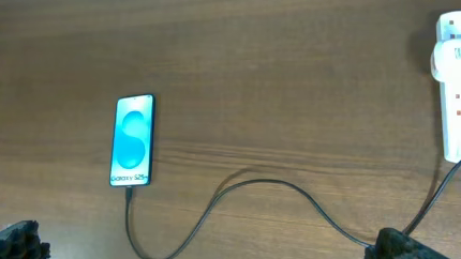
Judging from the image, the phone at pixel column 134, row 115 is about 156 millimeters long.
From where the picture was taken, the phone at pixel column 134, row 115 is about 610 millimeters away.
